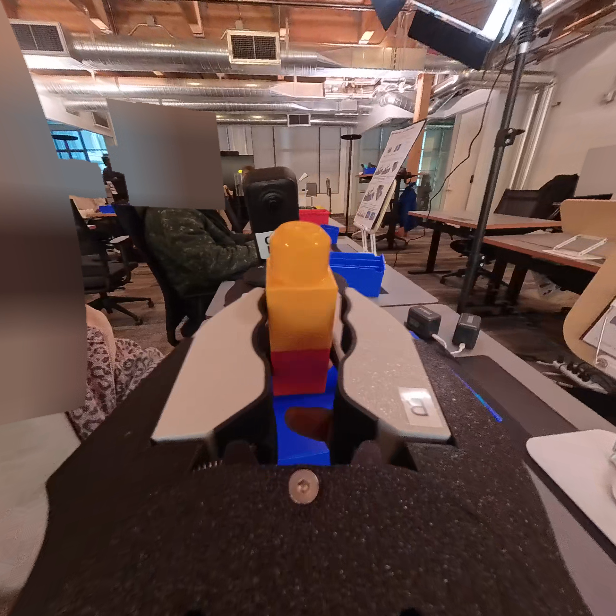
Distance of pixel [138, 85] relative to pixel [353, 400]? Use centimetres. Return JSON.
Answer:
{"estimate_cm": 678.6}
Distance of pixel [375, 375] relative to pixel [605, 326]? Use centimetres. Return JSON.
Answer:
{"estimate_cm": 43.6}
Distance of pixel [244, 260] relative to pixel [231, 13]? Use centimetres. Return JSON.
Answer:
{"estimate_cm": 469.3}
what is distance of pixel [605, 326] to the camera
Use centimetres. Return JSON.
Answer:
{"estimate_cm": 32.8}
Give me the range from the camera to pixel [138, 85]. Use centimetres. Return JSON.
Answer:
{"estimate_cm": 462.0}
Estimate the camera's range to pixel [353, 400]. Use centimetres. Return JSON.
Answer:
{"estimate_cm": 7.1}
